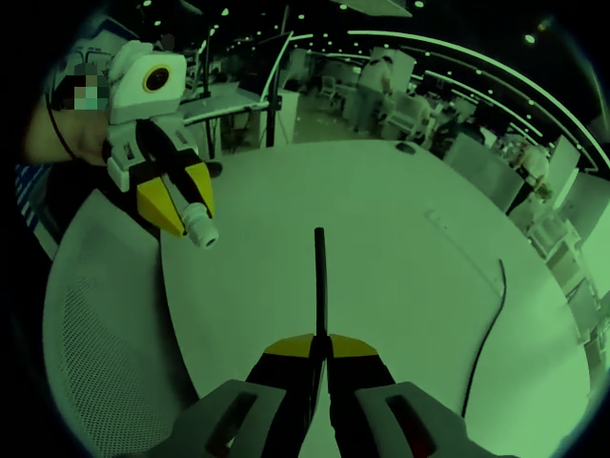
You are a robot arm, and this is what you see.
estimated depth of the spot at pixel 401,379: 0.2 m.
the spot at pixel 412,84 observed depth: 3.4 m.
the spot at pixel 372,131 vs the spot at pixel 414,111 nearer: The spot at pixel 414,111.
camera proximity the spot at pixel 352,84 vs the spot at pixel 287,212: The spot at pixel 287,212.
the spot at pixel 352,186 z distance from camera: 0.5 m.
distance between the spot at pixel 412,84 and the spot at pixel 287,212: 5.2 m.
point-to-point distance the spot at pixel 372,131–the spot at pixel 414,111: 1.2 m.
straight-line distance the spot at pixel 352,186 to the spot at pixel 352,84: 5.0 m.
